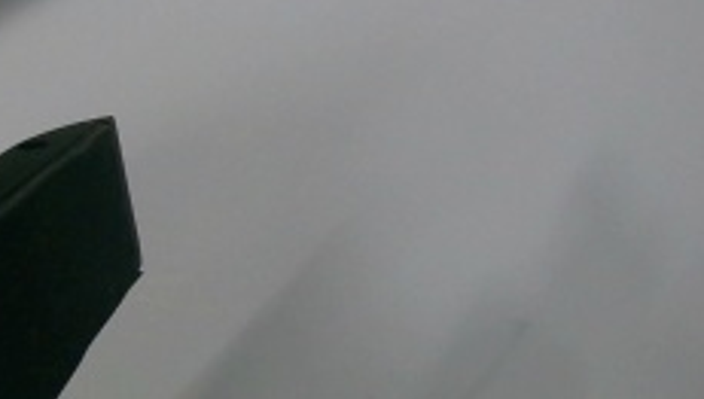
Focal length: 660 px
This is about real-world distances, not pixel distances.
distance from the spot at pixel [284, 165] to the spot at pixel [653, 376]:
84 millimeters
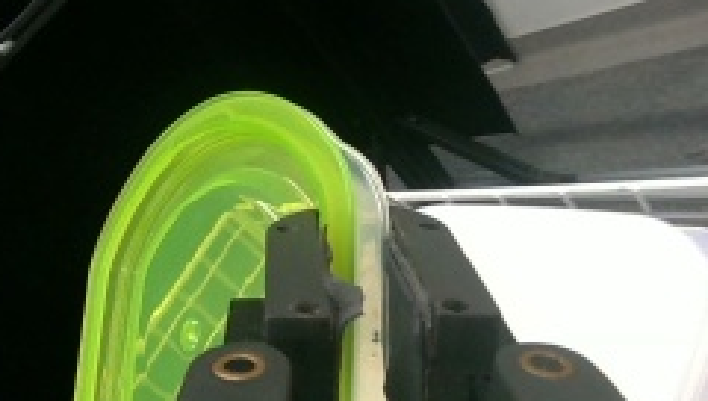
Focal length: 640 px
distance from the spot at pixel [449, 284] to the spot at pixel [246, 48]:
1331 millimeters
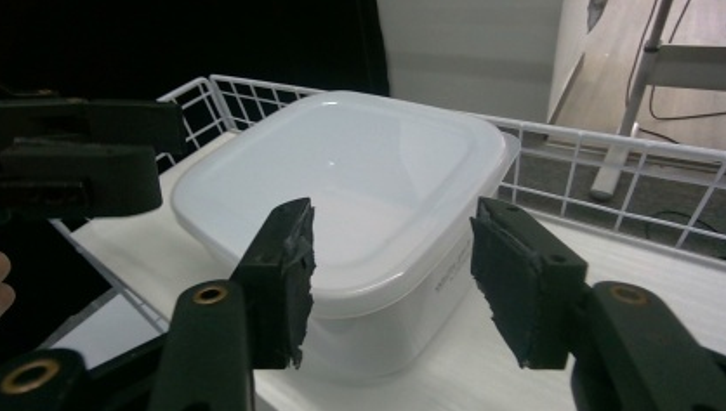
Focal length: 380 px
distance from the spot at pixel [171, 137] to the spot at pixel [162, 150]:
7 millimeters
